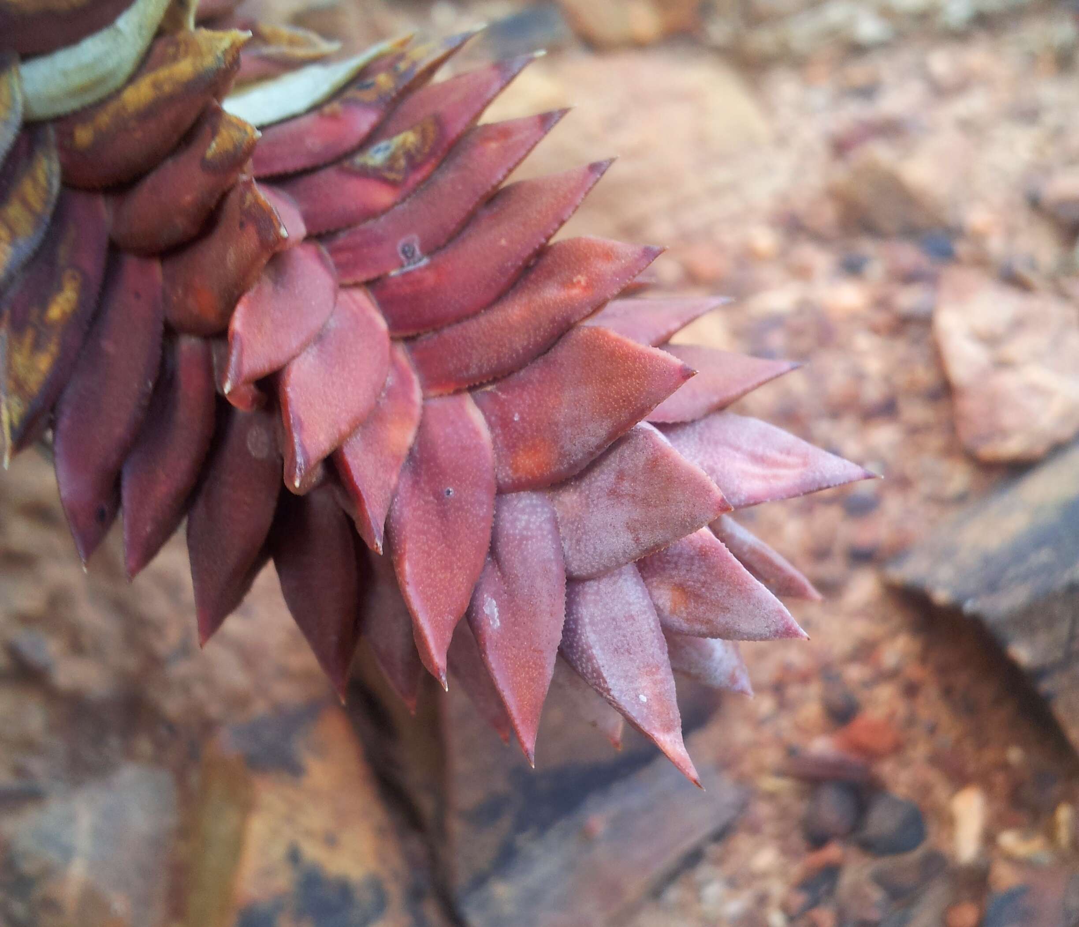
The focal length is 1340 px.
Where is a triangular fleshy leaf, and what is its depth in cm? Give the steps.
Position in the image: (107, 398)
Opposite edges: (79, 556), (139, 258)
Apparent span = √((139 - 79)² + (556 - 258)²) = 304 px
Real span ≈ 3.5 cm
Depth = focal length · real span / apparent span = 1340 · 3.5 / 304 = 15.4 cm
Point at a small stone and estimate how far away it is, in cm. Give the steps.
Position in the image: (968, 824)
Opposite edges: (967, 865), (970, 786)
Apparent span = √((970 - 967)² + (865 - 786)²) = 79 px
Real span ≈ 1.1 cm
Depth = focal length · real span / apparent span = 1340 · 1.1 / 79 = 18.7 cm
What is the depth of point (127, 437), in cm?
15.4
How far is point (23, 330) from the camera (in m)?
0.15
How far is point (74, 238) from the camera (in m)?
0.15
